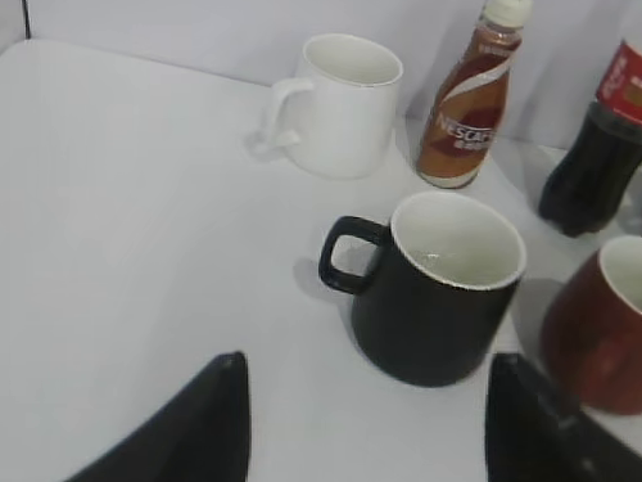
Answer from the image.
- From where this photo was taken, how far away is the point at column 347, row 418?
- 35.2 cm
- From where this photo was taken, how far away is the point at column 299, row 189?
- 49.7 cm
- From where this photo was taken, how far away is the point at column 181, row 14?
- 56.3 cm
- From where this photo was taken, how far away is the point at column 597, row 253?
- 36.9 cm
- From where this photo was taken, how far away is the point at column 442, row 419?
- 36.3 cm
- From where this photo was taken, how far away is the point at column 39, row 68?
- 55.0 cm
